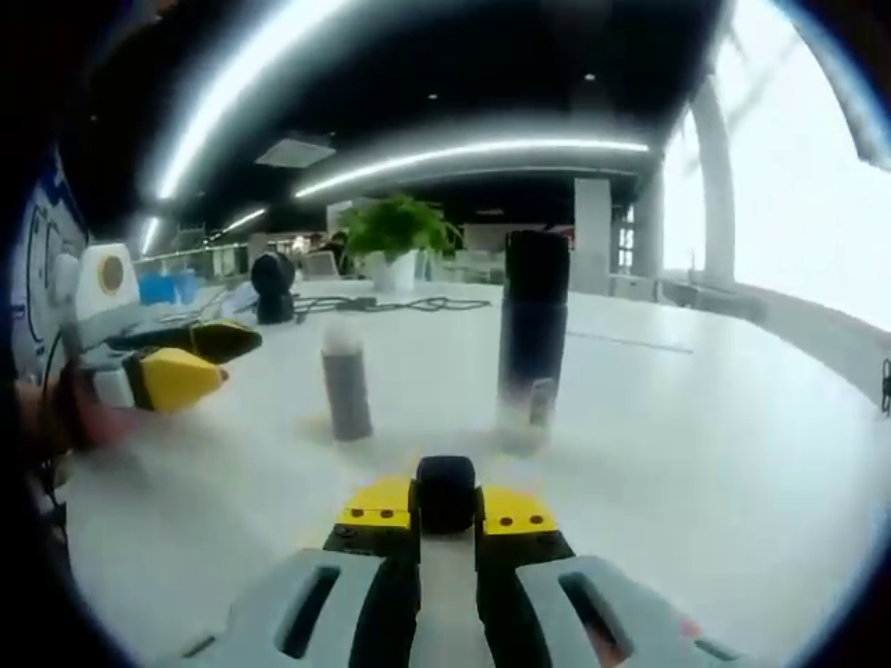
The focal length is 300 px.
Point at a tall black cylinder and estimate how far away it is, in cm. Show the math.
Location: (535, 334)
Opposite edges: (502, 326), (566, 330)
Apparent size = √((566 - 502)² + (330 - 326)²) = 64 px
Physical size ≈ 3.4 cm
Distance = focal length · physical size / apparent size = 300 · 3.4 / 64 = 15.9 cm
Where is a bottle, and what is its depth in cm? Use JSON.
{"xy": [345, 394], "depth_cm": 16.5}
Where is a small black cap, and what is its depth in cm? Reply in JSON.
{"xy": [446, 487], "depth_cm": 10.3}
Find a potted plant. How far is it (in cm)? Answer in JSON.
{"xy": [397, 234], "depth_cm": 76.7}
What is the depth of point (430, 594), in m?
0.075
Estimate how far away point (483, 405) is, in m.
0.220
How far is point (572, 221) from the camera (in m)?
4.604
